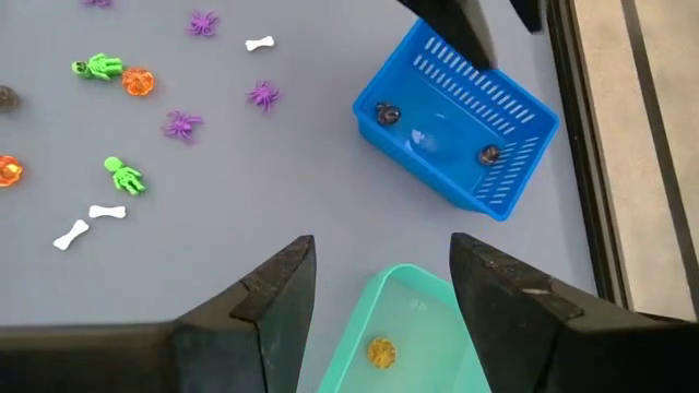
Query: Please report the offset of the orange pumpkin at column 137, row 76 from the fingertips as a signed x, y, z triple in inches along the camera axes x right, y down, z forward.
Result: (-7.5, -4.7, 7.4)
